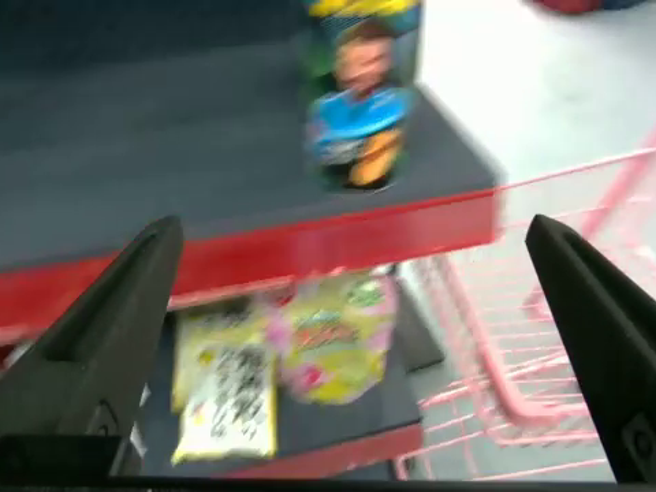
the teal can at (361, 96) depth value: 25 centimeters
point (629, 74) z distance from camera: 252 centimeters
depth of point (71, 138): 36 centimeters
